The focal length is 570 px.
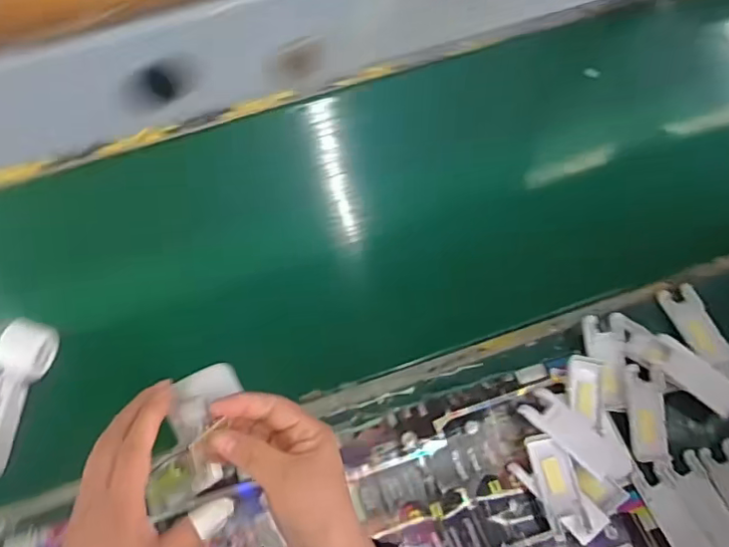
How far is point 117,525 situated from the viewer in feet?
1.02

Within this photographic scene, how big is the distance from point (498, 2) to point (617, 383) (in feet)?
2.00

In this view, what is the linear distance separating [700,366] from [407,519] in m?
0.36

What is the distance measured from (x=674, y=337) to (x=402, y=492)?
1.213 feet

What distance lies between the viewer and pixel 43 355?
585 millimetres

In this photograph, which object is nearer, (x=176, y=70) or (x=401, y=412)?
(x=176, y=70)

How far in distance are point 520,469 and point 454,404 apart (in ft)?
0.31

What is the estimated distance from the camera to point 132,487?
1.060 ft

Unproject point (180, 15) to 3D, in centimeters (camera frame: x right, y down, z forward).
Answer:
(-3.8, -5.2, 11.2)

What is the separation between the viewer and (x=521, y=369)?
684 millimetres

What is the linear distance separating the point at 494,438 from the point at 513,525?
90mm

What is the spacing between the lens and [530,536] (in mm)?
611

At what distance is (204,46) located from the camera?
12.1 cm

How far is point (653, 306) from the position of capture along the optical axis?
737 mm

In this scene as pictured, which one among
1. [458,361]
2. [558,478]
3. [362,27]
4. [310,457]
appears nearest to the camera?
[362,27]

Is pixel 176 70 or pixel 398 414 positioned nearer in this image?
pixel 176 70

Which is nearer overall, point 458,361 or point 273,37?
point 273,37

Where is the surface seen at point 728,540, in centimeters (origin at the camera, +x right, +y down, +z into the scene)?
(36.4, 27.8, 63.9)

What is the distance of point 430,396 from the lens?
0.66m

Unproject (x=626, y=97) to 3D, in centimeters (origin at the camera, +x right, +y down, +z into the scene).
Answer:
(66.7, -45.7, 168.1)

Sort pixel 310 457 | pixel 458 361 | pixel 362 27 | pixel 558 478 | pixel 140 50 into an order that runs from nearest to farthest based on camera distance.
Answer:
pixel 140 50, pixel 362 27, pixel 310 457, pixel 558 478, pixel 458 361

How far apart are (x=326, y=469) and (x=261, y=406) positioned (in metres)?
0.06

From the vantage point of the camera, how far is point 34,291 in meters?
1.11
